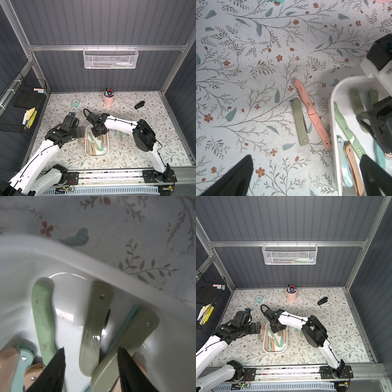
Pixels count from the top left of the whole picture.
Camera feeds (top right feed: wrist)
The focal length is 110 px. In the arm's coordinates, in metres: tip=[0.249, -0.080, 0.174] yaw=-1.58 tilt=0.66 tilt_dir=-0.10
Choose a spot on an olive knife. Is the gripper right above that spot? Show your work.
Olive knife: at (299, 122)
Spot straight below the gripper: (301, 135)
Error right in the picture ~ -0.003 m
Error up in the picture ~ 0.027 m
Picture right, in the arm's axes = (cos(yaw), sin(yaw)) = (cos(-1.58), sin(-1.58)) = (-0.009, -1.000)
Picture up, in the arm's axes = (-sin(yaw), cos(yaw)) = (1.000, -0.009)
Move = error right * picture right + error up * picture up = -0.003 * (-0.009, -1.000) + 0.027 * (1.000, -0.009) = (0.027, 0.003) m
New position = tip + move = (0.249, -0.080) + (0.027, 0.003) = (0.276, -0.077) m
Length of the move = sqrt(0.027**2 + 0.003**2) = 0.027 m
Lined up (within 0.02 m)? 0.027 >= 0.02, so no
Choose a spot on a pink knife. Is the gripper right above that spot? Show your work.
Pink knife: at (308, 108)
Spot straight below the gripper: (301, 135)
Error right in the picture ~ 0.017 m
Error up in the picture ~ 0.056 m
Picture right, in the arm's axes = (cos(yaw), sin(yaw)) = (cos(-1.58), sin(-1.58)) = (-0.009, -1.000)
Picture up, in the arm's axes = (-sin(yaw), cos(yaw)) = (1.000, -0.009)
Move = error right * picture right + error up * picture up = 0.017 * (-0.009, -1.000) + 0.056 * (1.000, -0.009) = (0.056, -0.018) m
New position = tip + move = (0.249, -0.080) + (0.056, -0.018) = (0.305, -0.098) m
Length of the move = sqrt(0.056**2 + (-0.018)**2) = 0.059 m
Lined up (within 0.02 m)? 0.059 >= 0.02, so no
